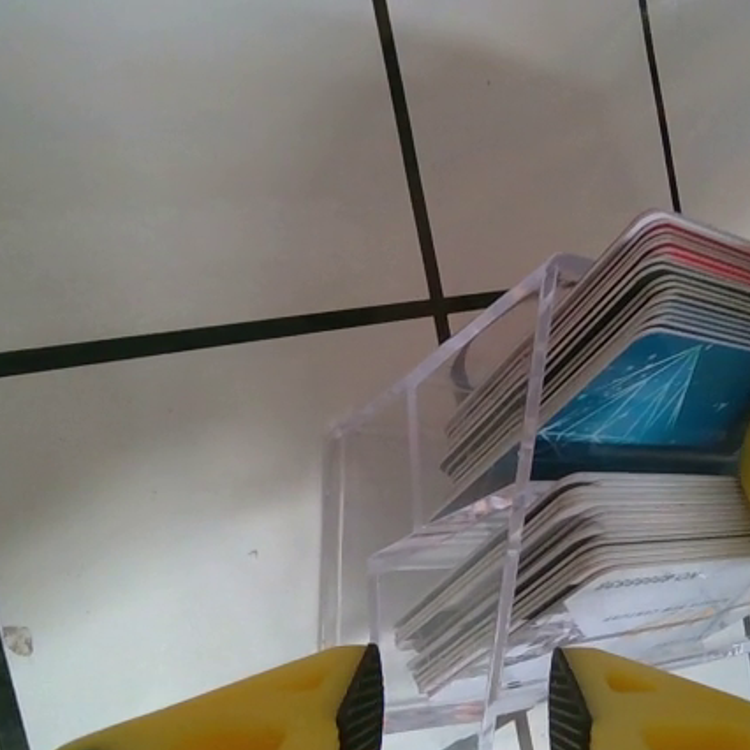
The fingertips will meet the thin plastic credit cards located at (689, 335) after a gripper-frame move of 3.0 centimetres right, 4.2 centimetres up and 2.0 centimetres forward.
